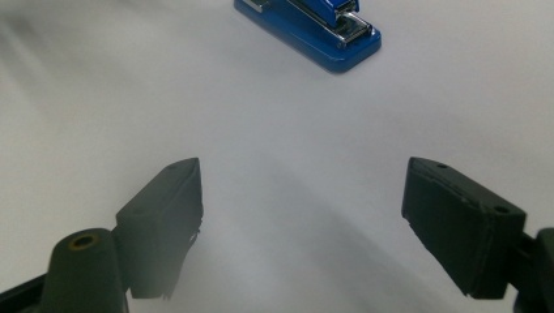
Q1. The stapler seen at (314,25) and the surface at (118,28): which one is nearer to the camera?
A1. the stapler seen at (314,25)

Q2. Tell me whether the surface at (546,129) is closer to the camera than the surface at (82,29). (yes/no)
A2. yes

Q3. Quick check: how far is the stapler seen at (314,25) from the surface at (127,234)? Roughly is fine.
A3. 19 cm

